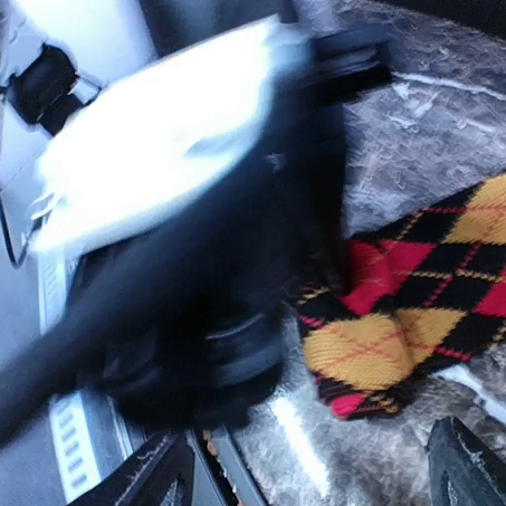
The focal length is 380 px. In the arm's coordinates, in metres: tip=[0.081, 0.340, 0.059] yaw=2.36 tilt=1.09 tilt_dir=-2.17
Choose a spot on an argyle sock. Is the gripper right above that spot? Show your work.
Argyle sock: pixel (473, 270)
Going straight down, the gripper lands at: (358, 453)
Error right in the picture ≈ 0.057 m
Error up in the picture ≈ 0.068 m
Picture right, in the arm's axes = (cos(yaw), sin(yaw)) = (cos(2.36), sin(2.36)) = (-0.710, 0.704)
Picture up, in the arm's axes = (-sin(yaw), cos(yaw)) = (-0.704, -0.710)
Move = error right · picture right + error up · picture up = 0.057 · (-0.710, 0.704) + 0.068 · (-0.704, -0.710) = (-0.088, -0.008) m
Goal = tip + move = (0.081, 0.340) + (-0.088, -0.008) = (-0.007, 0.332) m
Distance to move = √((-0.088)² + (-0.008)²) = 0.088 m
Lined up (within 0.02 m)? 0.088 ≥ 0.02, so no
